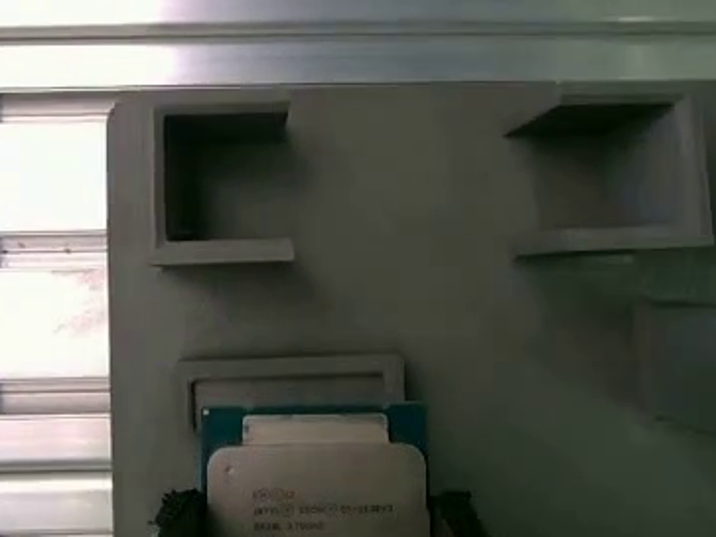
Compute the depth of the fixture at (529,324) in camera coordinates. 0.216 m.
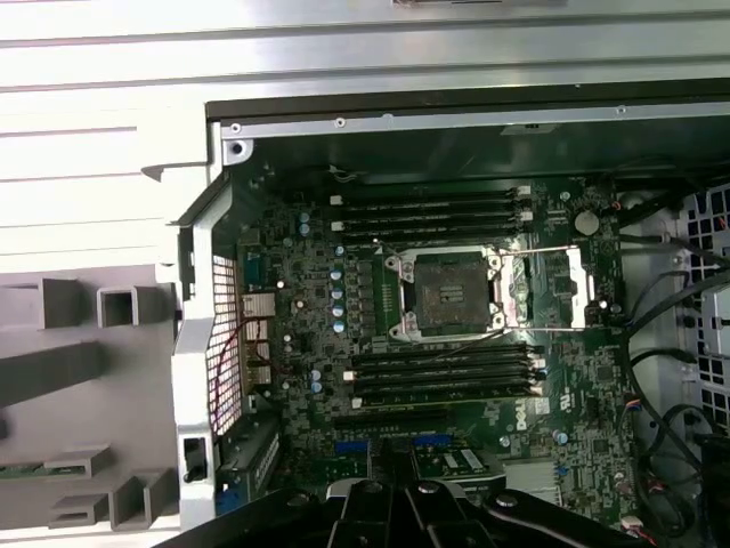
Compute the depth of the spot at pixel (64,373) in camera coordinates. 0.328 m.
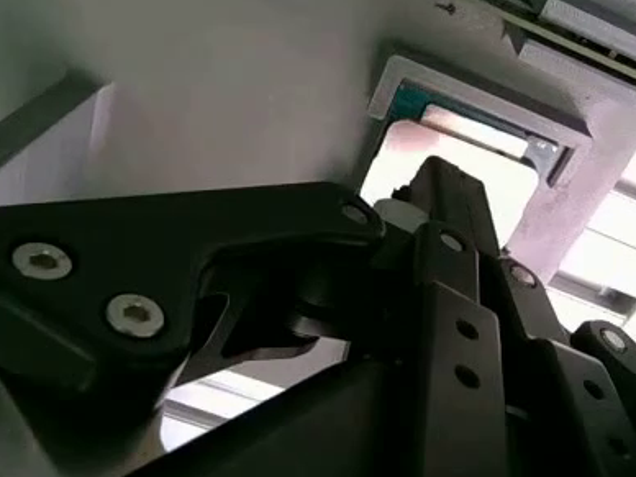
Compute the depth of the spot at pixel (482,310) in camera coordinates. 0.101 m.
